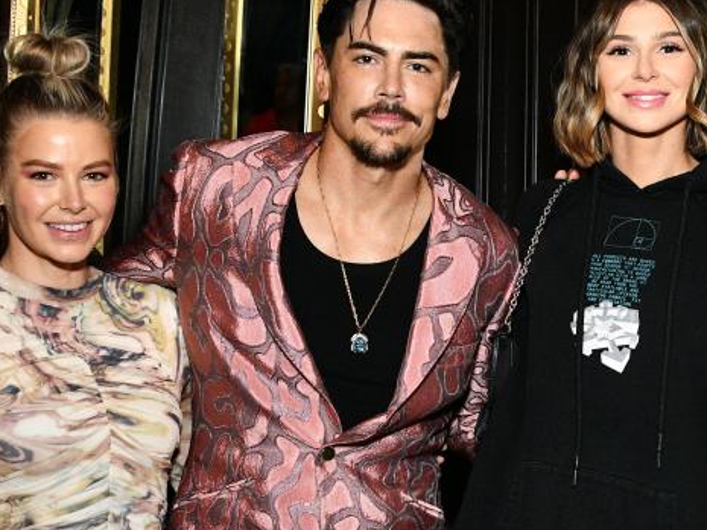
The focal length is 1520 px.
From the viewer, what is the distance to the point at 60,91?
7.91 feet

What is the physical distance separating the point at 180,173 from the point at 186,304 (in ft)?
0.75

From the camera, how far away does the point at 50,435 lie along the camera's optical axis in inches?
88.4

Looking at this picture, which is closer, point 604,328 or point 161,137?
point 604,328

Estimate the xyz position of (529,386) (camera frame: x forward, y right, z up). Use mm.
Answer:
(2330, 272, -187)

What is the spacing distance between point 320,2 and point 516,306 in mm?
1356

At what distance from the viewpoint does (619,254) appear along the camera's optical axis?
2.33 meters

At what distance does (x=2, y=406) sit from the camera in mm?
2251

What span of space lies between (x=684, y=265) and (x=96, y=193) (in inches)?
35.6

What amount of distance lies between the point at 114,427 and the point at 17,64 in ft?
2.05

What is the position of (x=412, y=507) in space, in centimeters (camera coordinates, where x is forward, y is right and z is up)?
(242, 9, -39)

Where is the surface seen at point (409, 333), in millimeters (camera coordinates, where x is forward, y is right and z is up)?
(2431, 90, -109)

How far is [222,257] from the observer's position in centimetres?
244

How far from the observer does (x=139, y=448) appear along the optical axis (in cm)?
230

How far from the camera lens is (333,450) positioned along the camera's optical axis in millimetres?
2344

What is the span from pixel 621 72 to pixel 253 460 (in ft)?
2.78

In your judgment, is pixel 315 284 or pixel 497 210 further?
pixel 497 210

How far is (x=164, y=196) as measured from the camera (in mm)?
2546

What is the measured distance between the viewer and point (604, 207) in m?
2.41

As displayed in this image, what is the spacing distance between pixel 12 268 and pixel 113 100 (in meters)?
1.20
